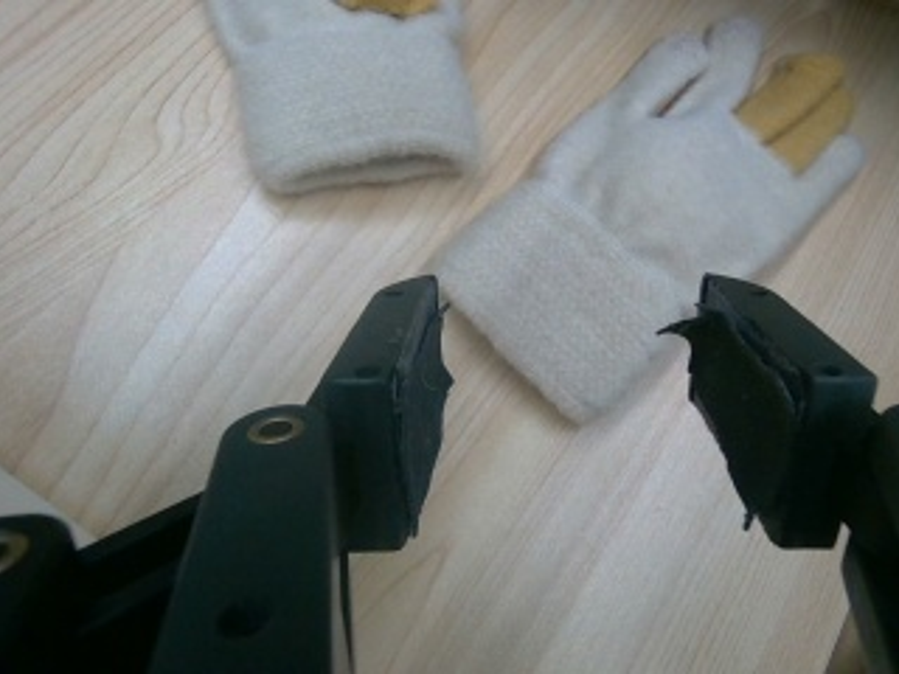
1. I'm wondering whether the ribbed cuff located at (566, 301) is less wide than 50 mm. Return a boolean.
False
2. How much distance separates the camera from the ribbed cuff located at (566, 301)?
~0.195 m.
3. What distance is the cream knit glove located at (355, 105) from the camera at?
~0.199 m.
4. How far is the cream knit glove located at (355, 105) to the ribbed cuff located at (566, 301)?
~0.095 m.
